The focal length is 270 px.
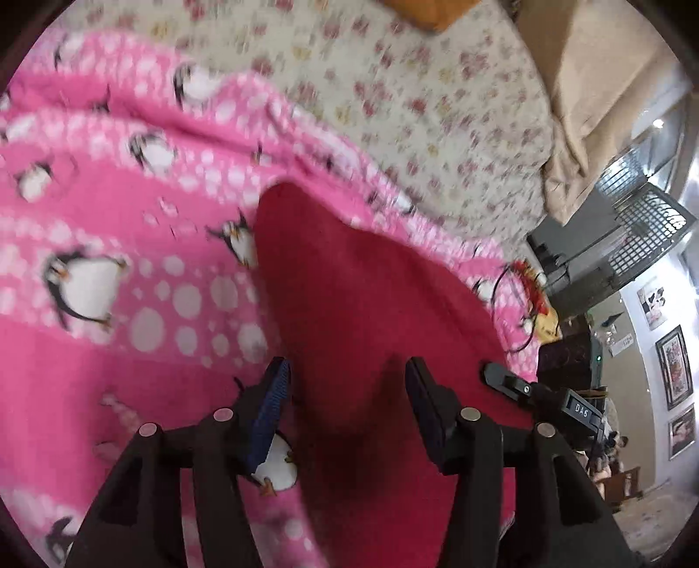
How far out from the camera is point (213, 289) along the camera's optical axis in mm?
145

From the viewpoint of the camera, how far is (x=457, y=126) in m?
0.385

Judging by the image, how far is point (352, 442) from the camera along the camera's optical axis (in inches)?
4.63

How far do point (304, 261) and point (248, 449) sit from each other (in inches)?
4.45

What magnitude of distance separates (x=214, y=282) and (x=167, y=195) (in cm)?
8.4

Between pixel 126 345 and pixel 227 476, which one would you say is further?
pixel 126 345

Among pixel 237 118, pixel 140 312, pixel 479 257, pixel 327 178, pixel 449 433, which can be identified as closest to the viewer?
pixel 449 433

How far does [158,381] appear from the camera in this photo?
9.5 cm

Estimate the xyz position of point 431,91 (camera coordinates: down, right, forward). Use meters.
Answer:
(-0.322, 0.130, 0.325)

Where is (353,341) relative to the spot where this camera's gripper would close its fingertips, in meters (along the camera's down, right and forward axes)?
(-0.010, 0.002, 0.007)

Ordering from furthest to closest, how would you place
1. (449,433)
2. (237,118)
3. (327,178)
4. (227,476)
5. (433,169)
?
(433,169)
(327,178)
(237,118)
(449,433)
(227,476)

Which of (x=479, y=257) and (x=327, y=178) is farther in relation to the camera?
(x=479, y=257)

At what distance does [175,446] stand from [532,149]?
2.525 ft

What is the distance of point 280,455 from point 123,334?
97 millimetres

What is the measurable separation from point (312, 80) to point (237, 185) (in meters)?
0.164

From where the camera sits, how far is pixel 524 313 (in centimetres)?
47.2

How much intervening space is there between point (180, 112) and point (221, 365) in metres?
0.227

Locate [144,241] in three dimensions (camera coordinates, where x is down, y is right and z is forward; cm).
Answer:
(-3.1, -12.4, 12.6)

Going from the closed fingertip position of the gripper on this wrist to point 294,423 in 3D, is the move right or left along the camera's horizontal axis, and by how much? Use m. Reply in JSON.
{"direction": "left", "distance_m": 0.029}

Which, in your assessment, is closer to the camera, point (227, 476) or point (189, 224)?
point (227, 476)

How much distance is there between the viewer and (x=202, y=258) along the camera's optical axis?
0.151 metres

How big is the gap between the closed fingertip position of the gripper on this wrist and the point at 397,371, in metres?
0.027

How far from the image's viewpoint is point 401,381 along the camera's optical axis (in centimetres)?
13.4

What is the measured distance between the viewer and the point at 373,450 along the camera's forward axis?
115mm

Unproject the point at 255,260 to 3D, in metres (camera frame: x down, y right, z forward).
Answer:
(-0.024, -0.067, 0.183)

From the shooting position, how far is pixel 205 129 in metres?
0.196

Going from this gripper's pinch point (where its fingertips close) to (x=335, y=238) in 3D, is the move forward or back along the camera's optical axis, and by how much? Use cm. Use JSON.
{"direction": "forward", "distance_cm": 4.8}
